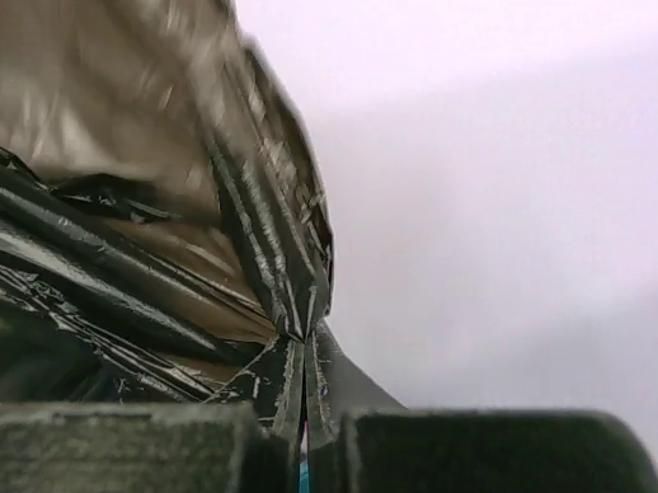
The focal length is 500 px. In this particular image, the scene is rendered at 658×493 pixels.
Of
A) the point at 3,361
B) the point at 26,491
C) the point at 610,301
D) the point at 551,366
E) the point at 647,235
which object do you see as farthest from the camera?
the point at 3,361

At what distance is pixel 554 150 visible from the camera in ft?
1.488

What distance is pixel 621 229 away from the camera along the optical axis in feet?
1.512

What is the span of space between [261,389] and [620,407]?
56.6 cm

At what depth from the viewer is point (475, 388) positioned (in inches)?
23.20

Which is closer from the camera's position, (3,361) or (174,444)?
(174,444)

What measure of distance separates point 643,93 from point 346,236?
29.9cm

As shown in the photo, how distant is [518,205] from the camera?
0.481 m

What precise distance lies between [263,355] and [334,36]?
1.422 feet

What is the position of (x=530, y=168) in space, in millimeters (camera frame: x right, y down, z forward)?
(185, -72, 465)

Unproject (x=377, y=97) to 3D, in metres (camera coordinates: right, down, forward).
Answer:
(0.047, -0.143, 0.484)

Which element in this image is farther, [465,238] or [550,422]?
[465,238]

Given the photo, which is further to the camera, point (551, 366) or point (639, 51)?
point (551, 366)

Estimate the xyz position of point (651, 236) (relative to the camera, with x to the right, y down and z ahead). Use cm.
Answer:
(29.0, -0.8, 45.5)

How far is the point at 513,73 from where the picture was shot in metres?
0.440

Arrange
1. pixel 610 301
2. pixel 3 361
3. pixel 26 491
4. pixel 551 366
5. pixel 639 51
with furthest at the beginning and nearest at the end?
1. pixel 3 361
2. pixel 551 366
3. pixel 610 301
4. pixel 639 51
5. pixel 26 491

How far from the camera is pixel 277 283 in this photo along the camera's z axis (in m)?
0.101

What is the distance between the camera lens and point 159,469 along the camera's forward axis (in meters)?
0.031

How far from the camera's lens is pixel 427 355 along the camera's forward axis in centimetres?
59.3

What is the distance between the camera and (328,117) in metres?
0.507

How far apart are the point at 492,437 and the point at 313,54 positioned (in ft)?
1.636

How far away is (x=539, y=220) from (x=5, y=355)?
2.482ft

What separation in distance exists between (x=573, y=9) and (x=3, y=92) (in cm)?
42.9
